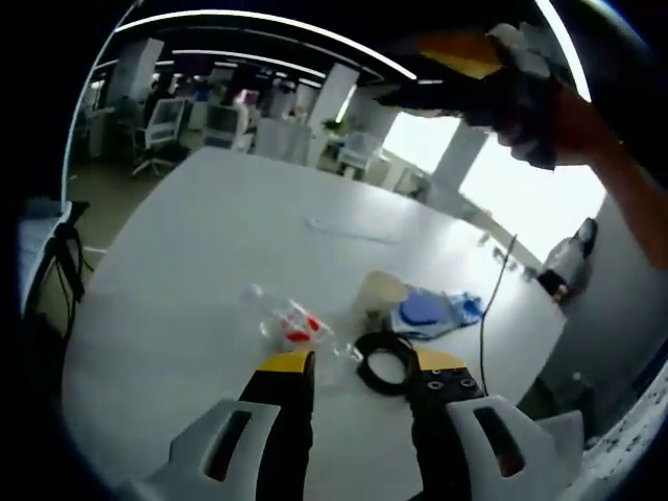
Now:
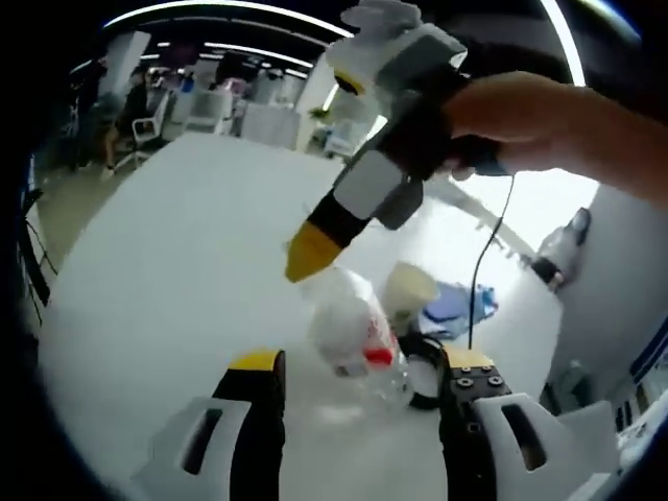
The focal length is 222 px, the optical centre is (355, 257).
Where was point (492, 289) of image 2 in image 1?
[478, 299]
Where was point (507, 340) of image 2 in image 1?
[489, 347]
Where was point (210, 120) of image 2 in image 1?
[227, 134]
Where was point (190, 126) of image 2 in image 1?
[209, 140]
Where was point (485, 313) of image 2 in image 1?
[467, 321]
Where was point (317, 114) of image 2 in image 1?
[331, 126]
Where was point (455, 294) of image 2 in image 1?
[437, 301]
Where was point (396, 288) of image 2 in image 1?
[366, 291]
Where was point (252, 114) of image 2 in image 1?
[266, 128]
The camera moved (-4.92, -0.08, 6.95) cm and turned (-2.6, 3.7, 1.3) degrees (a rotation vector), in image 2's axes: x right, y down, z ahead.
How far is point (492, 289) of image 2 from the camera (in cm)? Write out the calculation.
In image 1: (478, 299)
Lens distortion: too large to triangulate
Depth: about 50.4 cm
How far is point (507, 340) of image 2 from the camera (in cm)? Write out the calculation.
In image 1: (489, 347)
Lens distortion: too large to triangulate
Depth: about 40.0 cm
